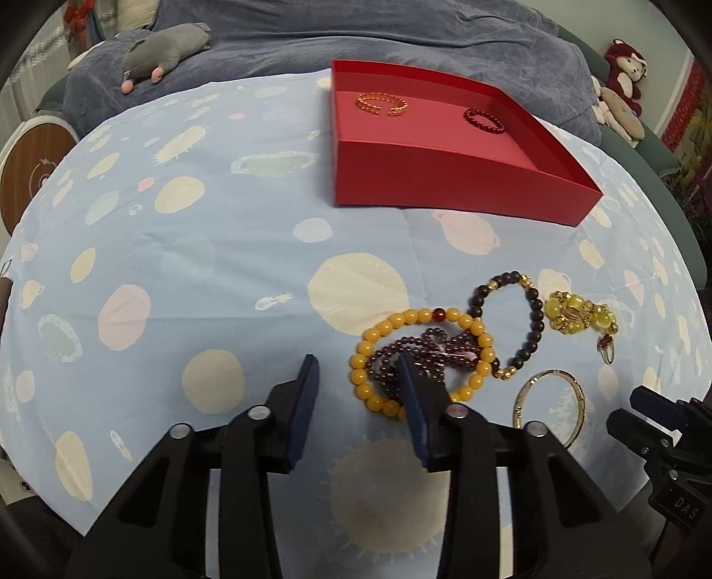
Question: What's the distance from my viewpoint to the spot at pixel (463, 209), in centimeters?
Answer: Around 19 centimeters

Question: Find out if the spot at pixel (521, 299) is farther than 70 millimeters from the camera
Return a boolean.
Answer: True

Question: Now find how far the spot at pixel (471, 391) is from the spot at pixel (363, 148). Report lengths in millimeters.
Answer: Around 141 millimeters

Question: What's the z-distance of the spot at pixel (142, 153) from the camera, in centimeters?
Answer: Around 21 centimeters

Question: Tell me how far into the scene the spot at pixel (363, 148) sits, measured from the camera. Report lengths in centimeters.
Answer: Around 14 centimeters

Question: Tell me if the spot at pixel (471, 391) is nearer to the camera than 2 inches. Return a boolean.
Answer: False

